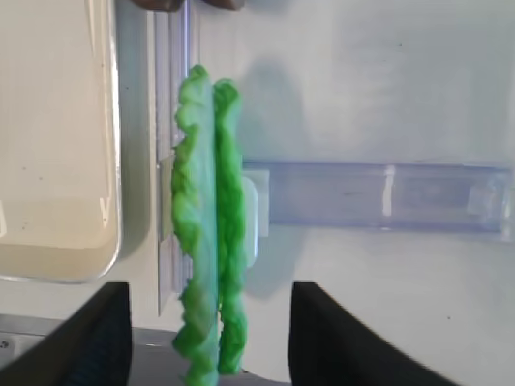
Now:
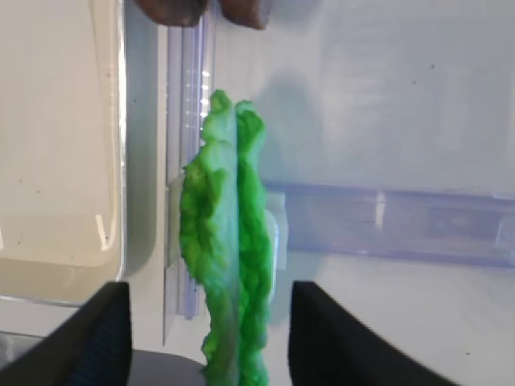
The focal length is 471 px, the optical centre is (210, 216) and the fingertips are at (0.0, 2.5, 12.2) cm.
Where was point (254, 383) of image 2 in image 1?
[233, 325]
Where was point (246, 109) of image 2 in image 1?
[224, 83]
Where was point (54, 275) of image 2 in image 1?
[57, 257]
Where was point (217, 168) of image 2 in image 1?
[191, 123]
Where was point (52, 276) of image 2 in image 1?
[55, 257]
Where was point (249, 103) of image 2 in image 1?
[229, 80]
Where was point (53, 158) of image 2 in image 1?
[53, 145]
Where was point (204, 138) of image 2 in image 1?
[180, 101]
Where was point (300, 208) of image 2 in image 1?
[283, 184]
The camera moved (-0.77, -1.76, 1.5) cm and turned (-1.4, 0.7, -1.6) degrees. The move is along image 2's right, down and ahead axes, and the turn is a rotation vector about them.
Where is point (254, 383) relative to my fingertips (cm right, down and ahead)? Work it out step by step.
In image 1: (233, 325)
Lens distortion: small
Corrected for the turn = (233, 325) rotated by (1.4, -0.7, 1.6) degrees = (224, 313)
Parallax in y = 313 − 383 = -70 px
Pixels from centre = 313 − 216 = 97 px
Depth = (focal length × move down − pixels from centre × move ahead) ÷ parallax = (471 × (-1.76) − 97 × 1.5) ÷ (-70) = (-828.96 − 145.5) ÷ (-70) = -974.46 ÷ (-70) = 13.9 cm
Right of the camera = (x − centre x) × depth ÷ focal length = (254 − 210) × 13.9 ÷ 471 = 1.3 cm
Down from the camera = (y − centre y) × depth ÷ focal length = (383 − 216) × 13.9 ÷ 471 = 4.9 cm
From the fingertips = (right, down, depth) − fingertips = (1.3, 4.9, 13.9) − (0.0, 2.5, 12.2) = (1.3, 2.4, 1.7) cm
Between the fingers? no
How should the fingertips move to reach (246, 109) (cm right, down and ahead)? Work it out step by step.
In image 1: (224, 83)
Lens distortion: small
Corrected for the turn = (224, 83) rotated by (1.4, -0.7, 1.6) degrees = (222, 71)
Parallax in y = 71 − 109 = -38 px
Pixels from centre = 71 − 216 = -145 px
Depth = (focal length × move down − pixels from centre × move ahead) ÷ parallax = (471 × (-1.76) − (-145) × 1.5) ÷ (-38) = (-828.96 − (-217.5)) ÷ (-38) = -611.46 ÷ (-38) = 16.1 cm
Right of the camera = (x − centre x) × depth ÷ focal length = (246 − 210) × 16.1 ÷ 471 = 1.2 cm
Down from the camera = (y − centre y) × depth ÷ focal length = (109 − 216) × 16.1 ÷ 471 = -3.7 cm
From the fingertips = (right, down, depth) − fingertips = (1.2, -3.7, 16.1) − (0.0, 2.5, 12.2) = (1.2, -6.2, 3.9) cm
Between the fingers? no
